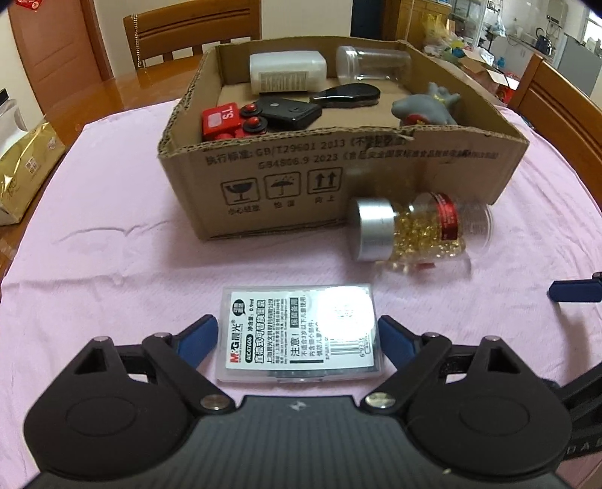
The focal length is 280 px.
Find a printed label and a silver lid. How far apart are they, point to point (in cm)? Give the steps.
Printed label: at (299, 333), depth ≈ 13.9 cm
Silver lid: at (374, 230), depth ≈ 14.7 cm
Gap across the image ≈ 6.7 cm
Depth gap = 14.7 - 13.9 = 0.8 cm
Distance = √(gap across the image² + depth gap²) = √(6.7² + 0.8²) = 6.7 cm
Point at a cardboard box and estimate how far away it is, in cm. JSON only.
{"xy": [376, 177], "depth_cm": 15.8}
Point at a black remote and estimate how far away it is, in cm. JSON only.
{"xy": [290, 111], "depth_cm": 22.4}
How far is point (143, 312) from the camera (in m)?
0.156
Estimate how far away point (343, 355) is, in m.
0.133
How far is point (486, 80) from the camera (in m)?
2.001
